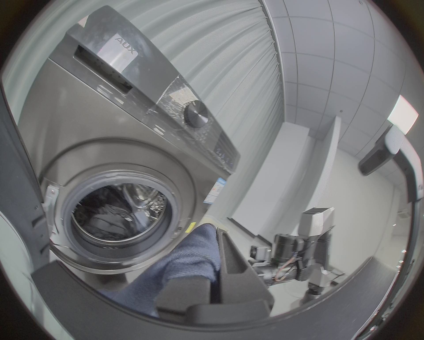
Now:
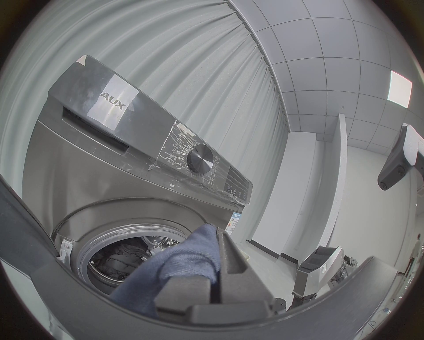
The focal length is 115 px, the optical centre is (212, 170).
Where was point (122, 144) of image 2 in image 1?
[126, 86]
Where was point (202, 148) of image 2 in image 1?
[199, 104]
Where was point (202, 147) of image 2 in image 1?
[199, 103]
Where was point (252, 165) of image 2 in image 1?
[242, 145]
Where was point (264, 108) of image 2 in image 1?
[264, 92]
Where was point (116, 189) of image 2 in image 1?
[113, 128]
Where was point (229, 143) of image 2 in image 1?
[223, 118]
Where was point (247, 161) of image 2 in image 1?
[237, 140]
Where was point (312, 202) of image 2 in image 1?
[293, 192]
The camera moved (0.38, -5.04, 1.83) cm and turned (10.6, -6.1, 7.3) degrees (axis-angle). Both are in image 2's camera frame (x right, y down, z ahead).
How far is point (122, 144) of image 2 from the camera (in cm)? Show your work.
In image 1: (126, 86)
Lens distortion: too large to triangulate
Depth ≈ 14.8 cm
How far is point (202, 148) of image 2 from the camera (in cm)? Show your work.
In image 1: (199, 104)
Lens distortion: too large to triangulate
Depth ≈ 23.5 cm
